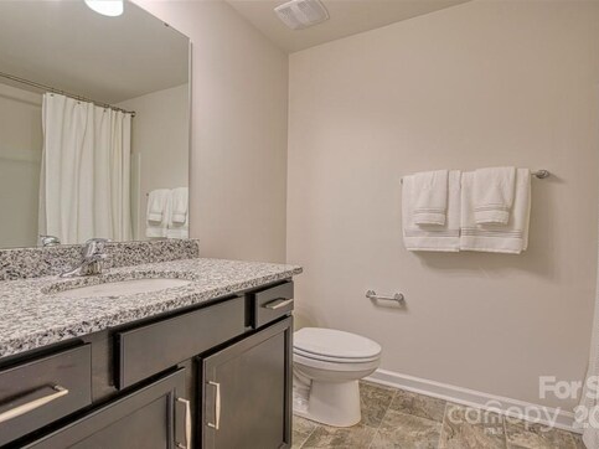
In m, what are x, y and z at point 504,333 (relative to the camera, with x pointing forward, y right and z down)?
(1.96, 1.07, 0.57)

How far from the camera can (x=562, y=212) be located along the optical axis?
1836 mm

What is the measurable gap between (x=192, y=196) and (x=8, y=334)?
124 cm

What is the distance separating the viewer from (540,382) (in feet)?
6.22

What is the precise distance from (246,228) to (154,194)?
67cm

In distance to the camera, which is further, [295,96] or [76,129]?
[295,96]

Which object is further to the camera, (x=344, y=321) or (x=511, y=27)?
(x=344, y=321)

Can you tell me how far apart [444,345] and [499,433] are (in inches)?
18.2

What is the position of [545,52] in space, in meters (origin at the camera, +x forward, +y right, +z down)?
(1.87, 1.21, -0.86)

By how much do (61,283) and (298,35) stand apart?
202 cm

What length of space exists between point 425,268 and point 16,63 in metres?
2.11

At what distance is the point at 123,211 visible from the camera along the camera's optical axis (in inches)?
55.0

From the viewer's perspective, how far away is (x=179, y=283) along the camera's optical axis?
1.21 m

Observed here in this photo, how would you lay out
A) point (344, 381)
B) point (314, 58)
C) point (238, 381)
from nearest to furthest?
point (238, 381), point (344, 381), point (314, 58)

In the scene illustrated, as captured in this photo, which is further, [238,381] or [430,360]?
[430,360]

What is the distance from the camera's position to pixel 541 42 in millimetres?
1873

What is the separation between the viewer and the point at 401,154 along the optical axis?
218cm

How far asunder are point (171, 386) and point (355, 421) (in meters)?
1.27

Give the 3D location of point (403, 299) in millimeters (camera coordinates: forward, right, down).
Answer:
(2180, 617, 453)

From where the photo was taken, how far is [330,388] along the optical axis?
70.4 inches

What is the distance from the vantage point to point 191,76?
168 centimetres

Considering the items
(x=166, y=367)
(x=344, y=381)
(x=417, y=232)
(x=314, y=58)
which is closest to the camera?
(x=166, y=367)

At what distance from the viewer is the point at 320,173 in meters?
2.43
